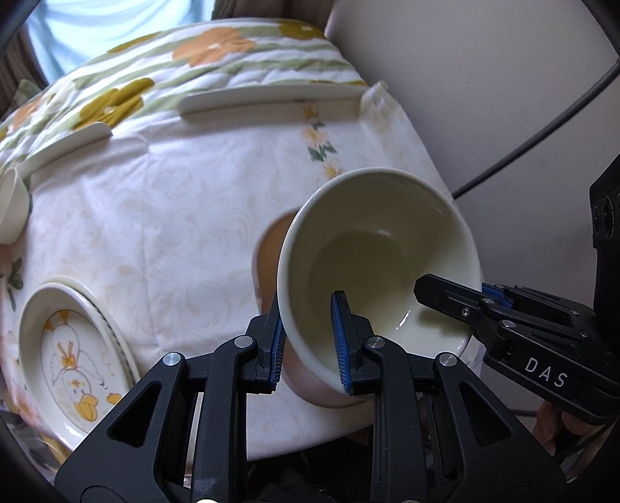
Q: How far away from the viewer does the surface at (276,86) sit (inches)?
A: 10.5
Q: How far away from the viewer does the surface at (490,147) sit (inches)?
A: 17.5
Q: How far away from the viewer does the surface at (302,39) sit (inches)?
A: 27.9
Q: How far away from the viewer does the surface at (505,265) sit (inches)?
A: 19.3
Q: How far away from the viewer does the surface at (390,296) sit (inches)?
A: 6.1
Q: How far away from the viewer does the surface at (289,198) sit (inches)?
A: 10.3
